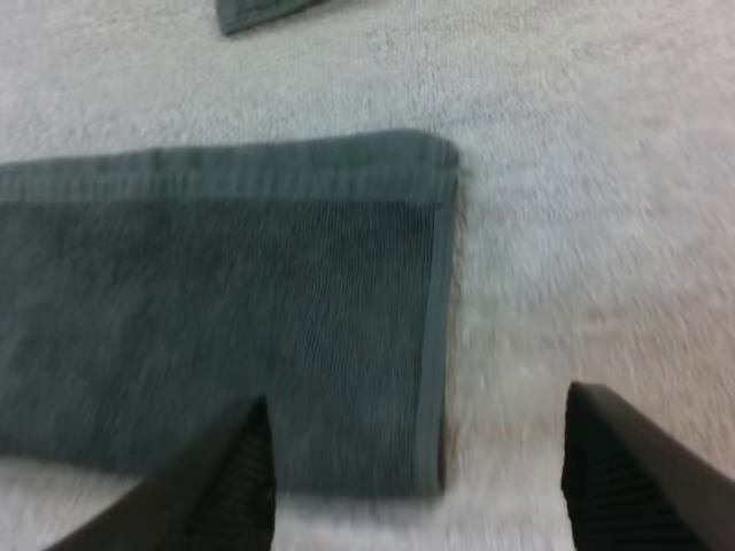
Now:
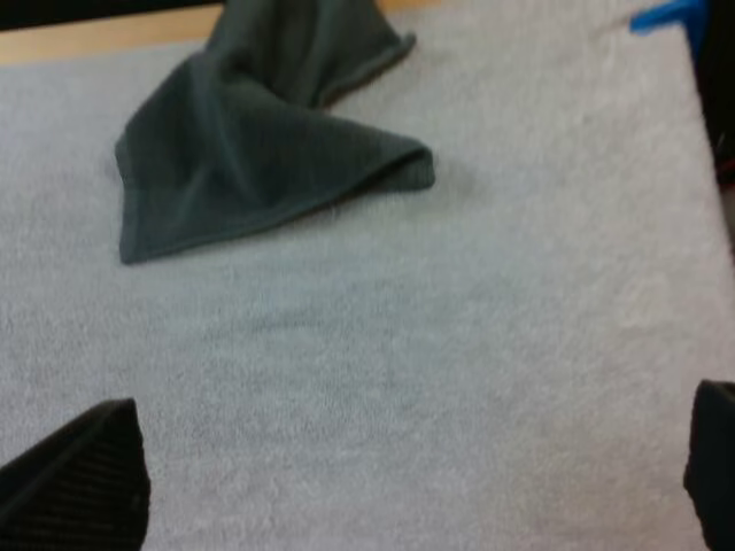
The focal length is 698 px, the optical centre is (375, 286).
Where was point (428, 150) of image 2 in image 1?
out of view
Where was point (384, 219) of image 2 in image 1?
out of view
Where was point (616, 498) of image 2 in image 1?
out of view
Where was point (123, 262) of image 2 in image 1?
[224, 32]
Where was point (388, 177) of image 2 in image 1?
out of view
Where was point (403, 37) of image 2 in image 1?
out of view
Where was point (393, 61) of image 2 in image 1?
out of view
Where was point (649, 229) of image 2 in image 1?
out of view
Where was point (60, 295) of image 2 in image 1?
[145, 89]
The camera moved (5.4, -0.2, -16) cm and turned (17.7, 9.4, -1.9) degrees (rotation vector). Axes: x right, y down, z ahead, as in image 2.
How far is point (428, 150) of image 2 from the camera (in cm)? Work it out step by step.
Same point in image 1: out of view, so can't triangulate
Estimated depth ≈ 49.3 cm
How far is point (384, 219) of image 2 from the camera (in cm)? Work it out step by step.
Same point in image 1: out of view, so can't triangulate
Estimated depth ≈ 49.2 cm
